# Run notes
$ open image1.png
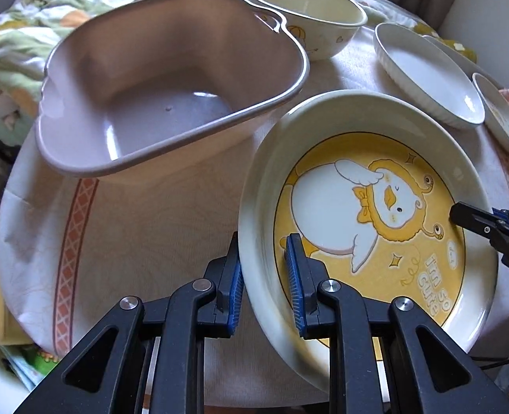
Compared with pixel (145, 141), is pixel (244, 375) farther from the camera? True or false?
False
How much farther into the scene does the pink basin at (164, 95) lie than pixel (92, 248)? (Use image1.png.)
43 millimetres
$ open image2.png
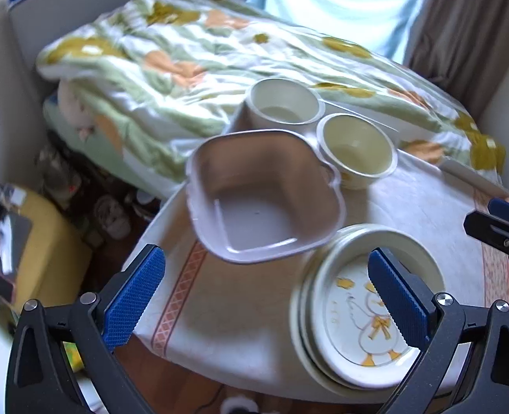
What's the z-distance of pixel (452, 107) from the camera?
859 millimetres
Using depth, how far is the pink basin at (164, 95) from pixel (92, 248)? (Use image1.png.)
120 millimetres
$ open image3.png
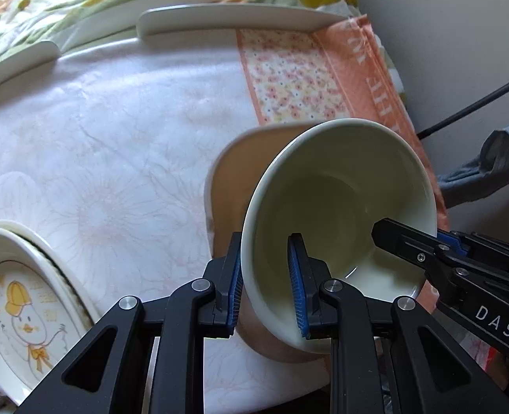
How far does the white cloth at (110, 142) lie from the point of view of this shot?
182 millimetres
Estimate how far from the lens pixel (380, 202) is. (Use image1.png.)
142 millimetres
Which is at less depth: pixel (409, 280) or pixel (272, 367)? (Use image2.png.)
Pixel (409, 280)
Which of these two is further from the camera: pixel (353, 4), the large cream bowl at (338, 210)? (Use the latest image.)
Pixel (353, 4)
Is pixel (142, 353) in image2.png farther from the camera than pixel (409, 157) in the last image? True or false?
True
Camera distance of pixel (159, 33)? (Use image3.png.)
211 millimetres
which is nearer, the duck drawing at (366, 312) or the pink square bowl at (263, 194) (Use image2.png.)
The duck drawing
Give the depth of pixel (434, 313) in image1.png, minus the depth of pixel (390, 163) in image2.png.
-170 millimetres
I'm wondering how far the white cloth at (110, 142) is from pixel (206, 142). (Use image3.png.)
88 millimetres
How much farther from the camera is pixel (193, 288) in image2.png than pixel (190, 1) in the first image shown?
107 millimetres
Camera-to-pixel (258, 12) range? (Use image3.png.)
226 millimetres
